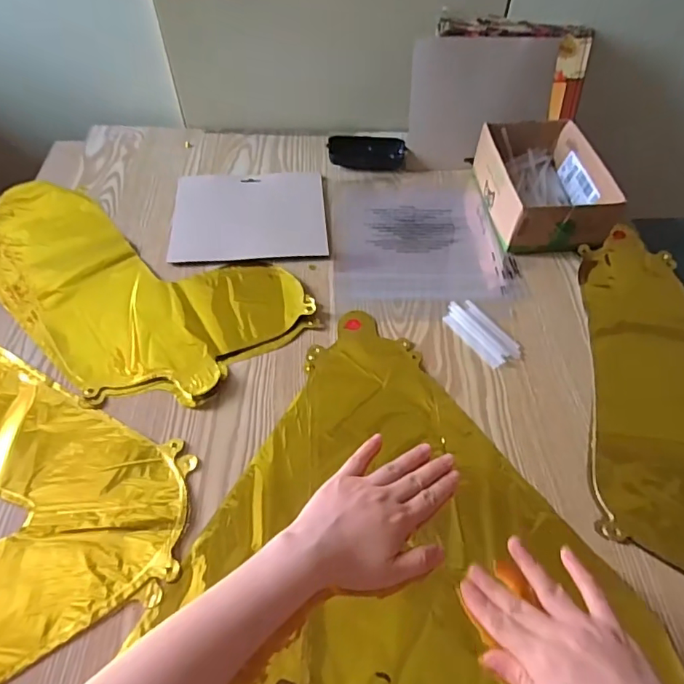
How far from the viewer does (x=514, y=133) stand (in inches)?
27.28

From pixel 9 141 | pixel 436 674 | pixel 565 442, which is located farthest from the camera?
pixel 9 141

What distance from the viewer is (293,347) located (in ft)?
1.739

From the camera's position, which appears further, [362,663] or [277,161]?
[277,161]

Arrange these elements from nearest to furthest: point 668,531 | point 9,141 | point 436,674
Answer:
point 436,674 → point 668,531 → point 9,141

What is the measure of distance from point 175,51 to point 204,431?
22.24 inches

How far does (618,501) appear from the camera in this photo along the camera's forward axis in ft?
1.406

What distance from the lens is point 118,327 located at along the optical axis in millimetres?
550

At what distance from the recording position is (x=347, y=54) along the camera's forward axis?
2.353ft

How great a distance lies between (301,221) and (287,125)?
9.47 inches

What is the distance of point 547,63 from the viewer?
2.221ft

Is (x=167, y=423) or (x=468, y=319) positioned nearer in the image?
(x=167, y=423)

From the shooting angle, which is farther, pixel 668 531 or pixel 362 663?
pixel 668 531

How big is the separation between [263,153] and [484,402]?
1.662 ft

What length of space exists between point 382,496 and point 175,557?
17.2 cm

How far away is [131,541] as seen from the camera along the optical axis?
16.03 inches

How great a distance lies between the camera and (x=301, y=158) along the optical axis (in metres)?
0.752

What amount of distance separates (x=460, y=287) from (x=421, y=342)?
0.321ft

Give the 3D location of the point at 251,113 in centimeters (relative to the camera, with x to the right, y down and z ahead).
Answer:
(-14.3, -36.2, 79.1)

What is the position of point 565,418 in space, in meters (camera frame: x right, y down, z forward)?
(0.216, 0.074, 0.482)

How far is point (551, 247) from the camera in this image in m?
0.624

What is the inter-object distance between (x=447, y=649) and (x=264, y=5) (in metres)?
0.771

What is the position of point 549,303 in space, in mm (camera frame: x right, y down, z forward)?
(238, -45, 575)
